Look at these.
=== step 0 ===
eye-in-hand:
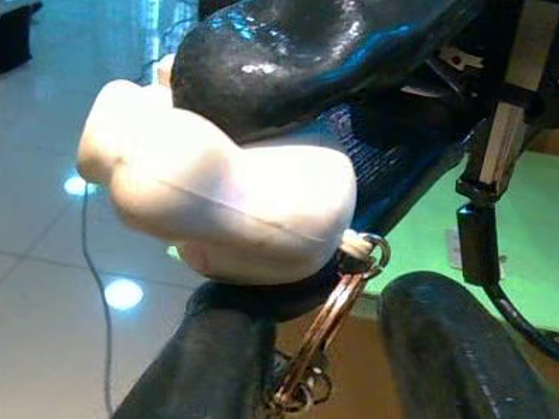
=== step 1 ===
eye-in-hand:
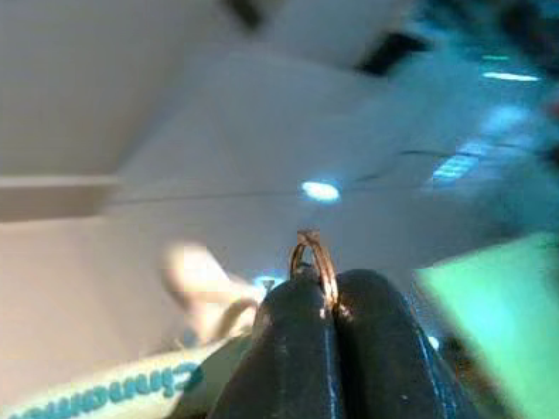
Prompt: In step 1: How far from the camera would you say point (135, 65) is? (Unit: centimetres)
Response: 85.1cm.

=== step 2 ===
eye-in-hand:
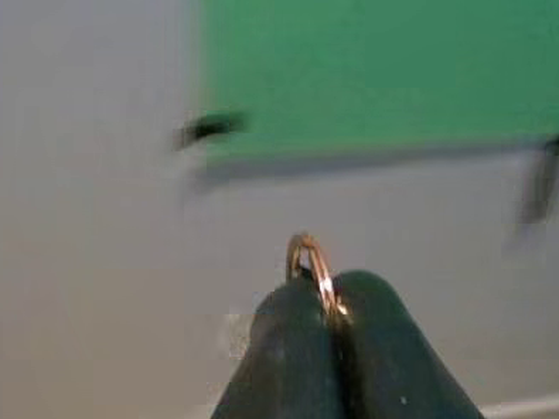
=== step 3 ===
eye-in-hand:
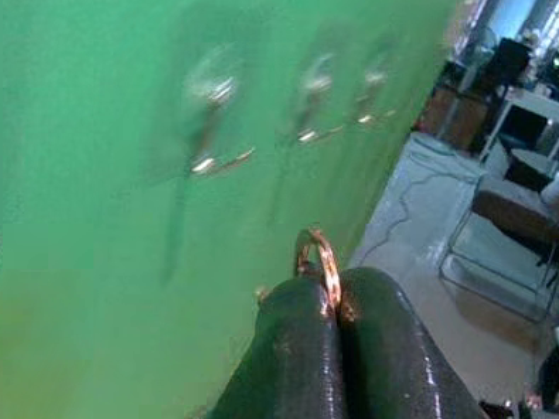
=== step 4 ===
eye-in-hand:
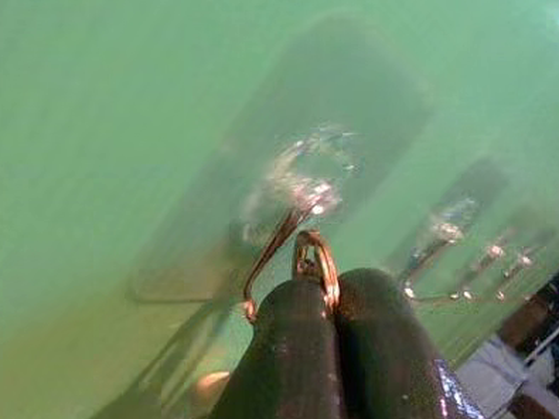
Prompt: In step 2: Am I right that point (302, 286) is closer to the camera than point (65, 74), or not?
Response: Yes.

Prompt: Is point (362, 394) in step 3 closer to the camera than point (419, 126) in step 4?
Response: Yes.

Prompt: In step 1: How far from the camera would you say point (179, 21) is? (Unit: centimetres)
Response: 83.7cm.

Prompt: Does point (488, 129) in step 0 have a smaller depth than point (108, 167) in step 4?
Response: No.

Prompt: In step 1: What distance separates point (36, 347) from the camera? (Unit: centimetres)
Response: 81.3cm.

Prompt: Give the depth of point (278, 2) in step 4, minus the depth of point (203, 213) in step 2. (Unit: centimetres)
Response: -42.8cm.

